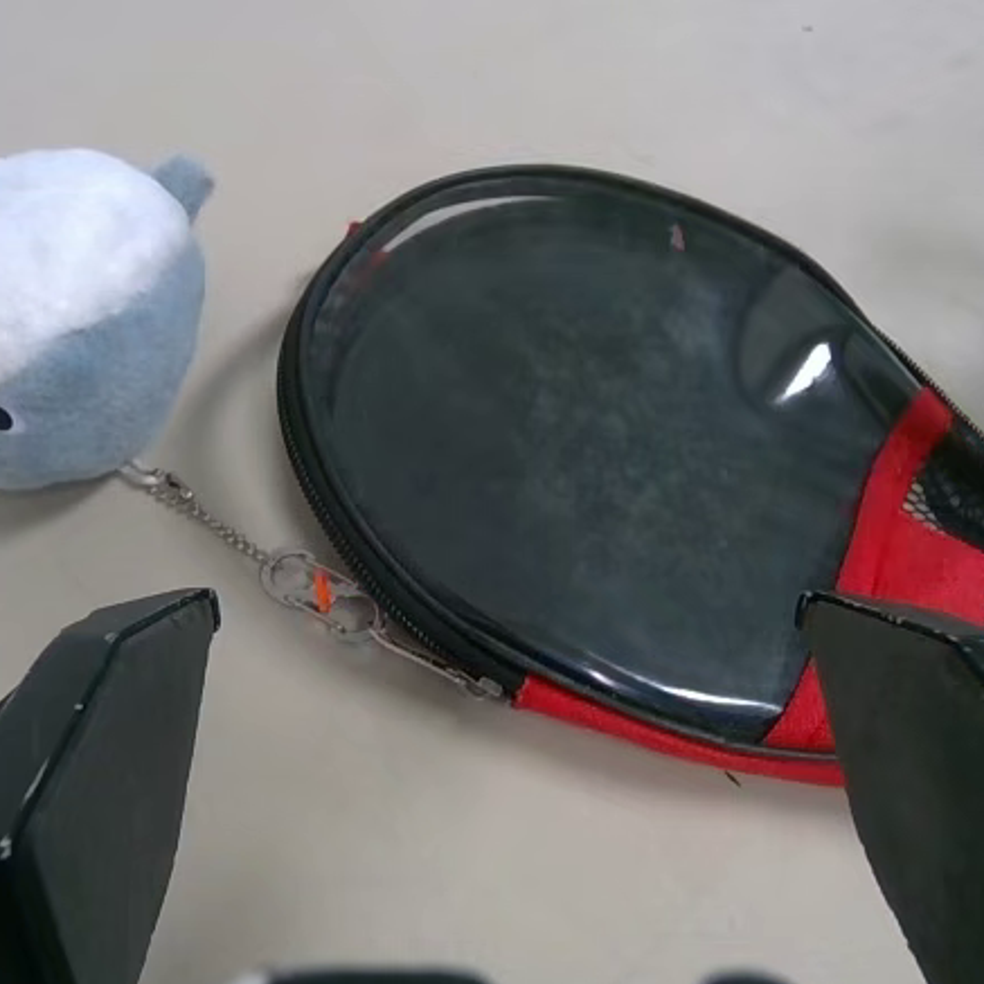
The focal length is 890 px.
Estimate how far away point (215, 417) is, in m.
0.226
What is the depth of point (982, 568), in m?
0.227
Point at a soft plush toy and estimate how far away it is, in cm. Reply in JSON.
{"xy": [37, 298], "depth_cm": 16.4}
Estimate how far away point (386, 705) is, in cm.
19.4
